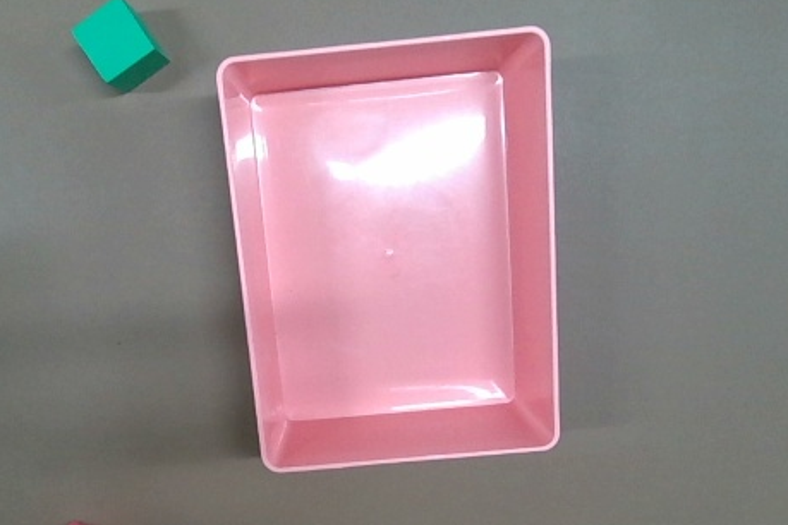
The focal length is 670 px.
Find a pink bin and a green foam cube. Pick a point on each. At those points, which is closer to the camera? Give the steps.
Pink bin: at (392, 199), depth ≈ 59.0 cm
Green foam cube: at (114, 36), depth ≈ 52.0 cm
Comparison: 52.0 < 59.0
Closer to the camera: green foam cube
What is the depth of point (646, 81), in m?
0.565
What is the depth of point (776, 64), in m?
0.560
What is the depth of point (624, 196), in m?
0.586
